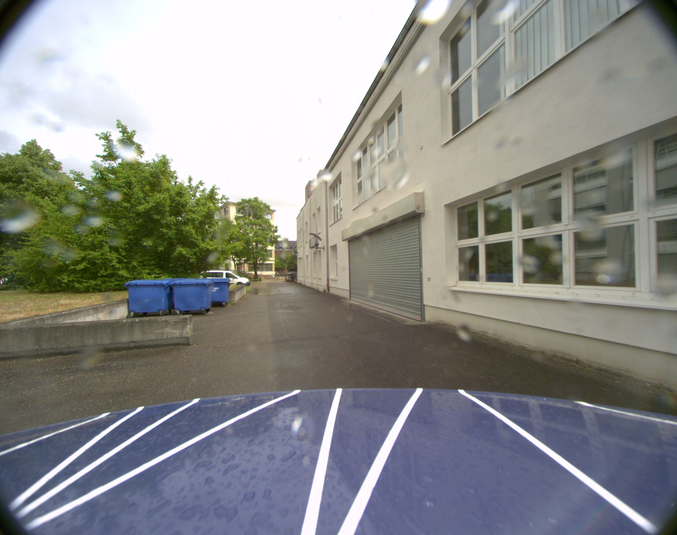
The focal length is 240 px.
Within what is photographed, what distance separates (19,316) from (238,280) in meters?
18.5

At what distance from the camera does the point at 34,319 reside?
5818 millimetres

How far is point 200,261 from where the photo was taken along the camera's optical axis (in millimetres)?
15464

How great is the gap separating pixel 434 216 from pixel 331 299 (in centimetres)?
949

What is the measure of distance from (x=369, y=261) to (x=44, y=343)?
9134mm

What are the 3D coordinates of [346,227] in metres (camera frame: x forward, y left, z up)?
(13.20, -0.35, 2.37)

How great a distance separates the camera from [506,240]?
4.76 m

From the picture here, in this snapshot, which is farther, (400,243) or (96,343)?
(400,243)

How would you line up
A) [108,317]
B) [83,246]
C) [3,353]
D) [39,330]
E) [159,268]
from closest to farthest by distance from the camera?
[3,353] → [39,330] → [108,317] → [83,246] → [159,268]

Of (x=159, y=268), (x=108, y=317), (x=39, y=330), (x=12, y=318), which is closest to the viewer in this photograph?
(x=39, y=330)

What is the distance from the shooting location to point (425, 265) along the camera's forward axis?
678cm

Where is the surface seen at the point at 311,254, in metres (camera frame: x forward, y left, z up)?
(22.32, 2.64, 1.44)

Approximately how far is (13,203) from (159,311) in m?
24.2

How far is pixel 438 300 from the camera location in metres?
6.28

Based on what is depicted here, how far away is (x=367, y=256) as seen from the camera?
10497mm

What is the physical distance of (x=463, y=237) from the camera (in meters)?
6.98

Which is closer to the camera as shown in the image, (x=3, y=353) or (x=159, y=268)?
(x=3, y=353)

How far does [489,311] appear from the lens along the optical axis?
15.8 feet

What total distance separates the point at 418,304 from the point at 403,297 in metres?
0.87

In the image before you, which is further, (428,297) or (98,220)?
(98,220)

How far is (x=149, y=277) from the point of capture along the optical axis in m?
12.2

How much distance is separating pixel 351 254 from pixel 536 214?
792cm

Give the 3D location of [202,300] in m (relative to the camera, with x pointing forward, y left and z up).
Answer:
(8.71, 5.02, -1.10)
